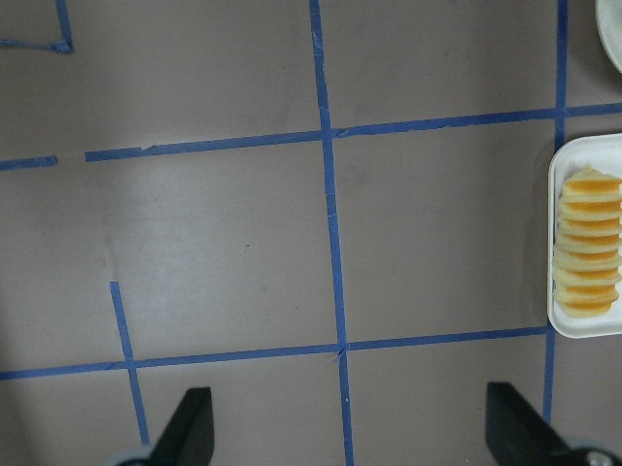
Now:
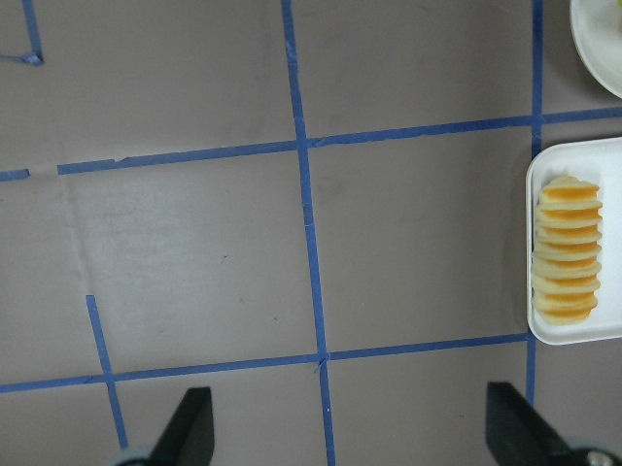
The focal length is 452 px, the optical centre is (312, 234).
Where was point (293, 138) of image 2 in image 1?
[318, 128]
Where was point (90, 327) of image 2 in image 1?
[113, 314]
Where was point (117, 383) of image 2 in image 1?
[138, 370]
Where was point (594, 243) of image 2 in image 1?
[616, 236]
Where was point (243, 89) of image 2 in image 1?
[269, 79]
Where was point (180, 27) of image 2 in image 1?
[209, 17]
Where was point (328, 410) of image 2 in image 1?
[347, 400]
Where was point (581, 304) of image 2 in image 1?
[602, 297]
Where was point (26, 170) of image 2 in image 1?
[54, 156]
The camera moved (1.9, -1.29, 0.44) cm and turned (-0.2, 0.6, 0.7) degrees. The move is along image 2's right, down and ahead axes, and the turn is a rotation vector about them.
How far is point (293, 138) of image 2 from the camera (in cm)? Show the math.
In image 1: (318, 128)
Lens distortion: small
With the camera's turn undone = (318, 128) rotated by (0.2, -0.6, -0.7) degrees = (312, 126)
Shift in x = 312 - 293 = 19 px
Pixels from centre = 312 - 312 = 0 px
Depth = (focal length · move right - pixels from centre · move ahead) / shift = (452 · 1.9 - 0 · 0.44) / 19 = (858.8 - 0) / 19 = 858.8 / 19 = 45.2 cm
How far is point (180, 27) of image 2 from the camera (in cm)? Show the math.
In image 1: (209, 17)
Lens distortion: small
With the camera's turn undone = (209, 17) rotated by (0.2, -0.6, -0.7) degrees = (201, 16)
Shift in x = 201 - 180 = 21 px
Pixels from centre = 201 - 312 = -111 px
Depth = (focal length · move right - pixels from centre · move ahead) / shift = (452 · 1.9 - (-111) · 0.44) / 21 = (858.8 - (-48.84)) / 21 = 907.64 / 21 = 43.2 cm
